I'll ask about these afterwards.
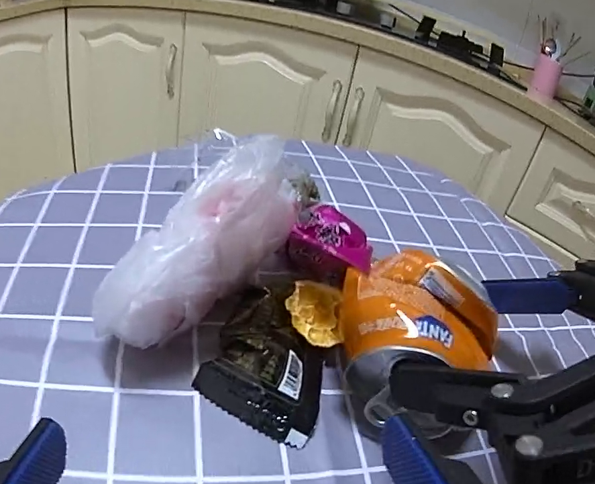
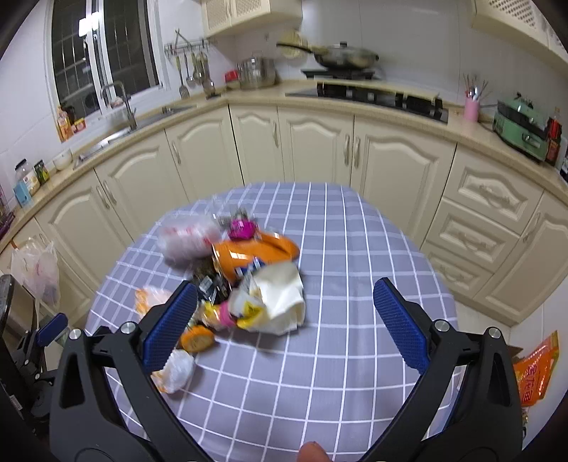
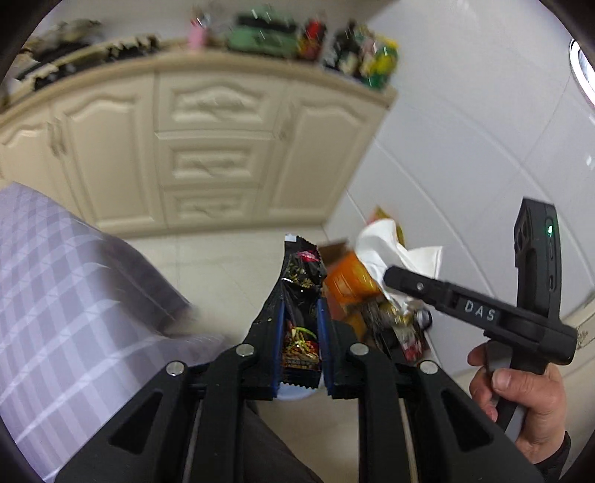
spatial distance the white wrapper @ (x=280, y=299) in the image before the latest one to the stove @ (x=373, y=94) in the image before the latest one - 87 centimetres
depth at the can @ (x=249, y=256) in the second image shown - 23 centimetres
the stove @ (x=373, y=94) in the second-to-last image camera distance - 74 centimetres
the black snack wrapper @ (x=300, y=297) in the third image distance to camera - 12 centimetres
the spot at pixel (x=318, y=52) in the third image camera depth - 73 centimetres
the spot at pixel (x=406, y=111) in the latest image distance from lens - 65 centimetres
